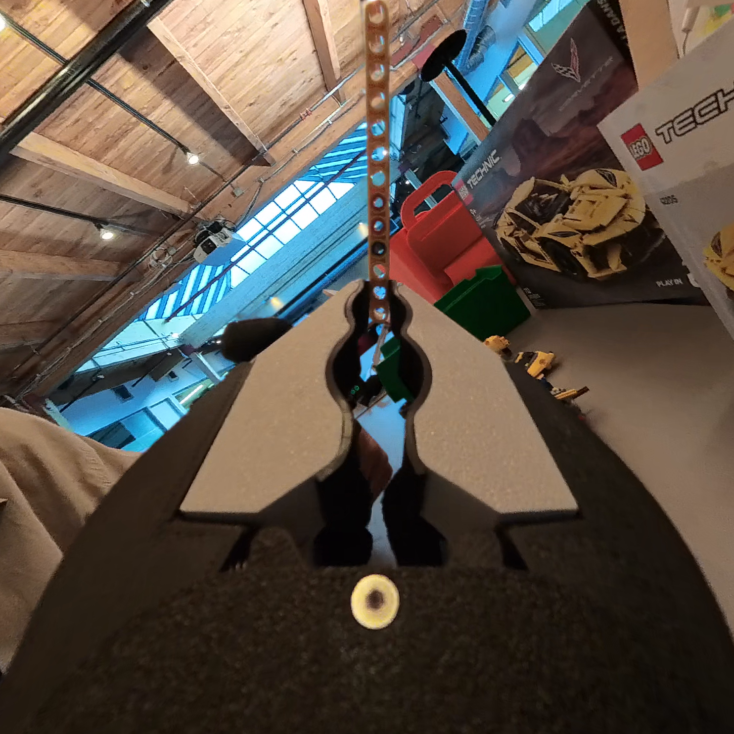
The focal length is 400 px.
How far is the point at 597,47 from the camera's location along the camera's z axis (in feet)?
0.889

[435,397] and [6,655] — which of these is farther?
[6,655]

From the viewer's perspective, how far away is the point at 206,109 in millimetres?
3862

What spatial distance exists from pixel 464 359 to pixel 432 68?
10.955 feet

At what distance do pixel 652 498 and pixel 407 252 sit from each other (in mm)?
870

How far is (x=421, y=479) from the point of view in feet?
0.235

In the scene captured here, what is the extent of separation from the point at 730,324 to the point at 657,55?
181 millimetres

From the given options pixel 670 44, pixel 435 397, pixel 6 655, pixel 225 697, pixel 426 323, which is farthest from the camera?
pixel 6 655

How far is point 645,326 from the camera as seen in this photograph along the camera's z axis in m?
0.387

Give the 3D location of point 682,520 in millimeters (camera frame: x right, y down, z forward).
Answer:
(169, 79, 214)

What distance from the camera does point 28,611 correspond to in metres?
0.367

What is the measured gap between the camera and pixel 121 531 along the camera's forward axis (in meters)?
0.066

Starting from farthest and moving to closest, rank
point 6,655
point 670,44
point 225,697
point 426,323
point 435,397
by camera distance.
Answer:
point 6,655
point 670,44
point 426,323
point 435,397
point 225,697

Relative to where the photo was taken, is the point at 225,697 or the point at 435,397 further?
the point at 435,397

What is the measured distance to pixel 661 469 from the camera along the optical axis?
247 millimetres

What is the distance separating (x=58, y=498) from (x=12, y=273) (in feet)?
14.482

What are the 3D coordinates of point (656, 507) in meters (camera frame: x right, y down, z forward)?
(0.047, 0.022, 0.065)

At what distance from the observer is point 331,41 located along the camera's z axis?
146.05 inches

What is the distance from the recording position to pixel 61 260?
170.05 inches

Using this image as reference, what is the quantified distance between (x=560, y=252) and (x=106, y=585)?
21.51 inches

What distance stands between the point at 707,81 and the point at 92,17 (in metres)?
3.671

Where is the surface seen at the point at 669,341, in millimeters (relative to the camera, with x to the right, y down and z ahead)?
(269, -25, 339)

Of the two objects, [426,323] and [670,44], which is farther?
[670,44]
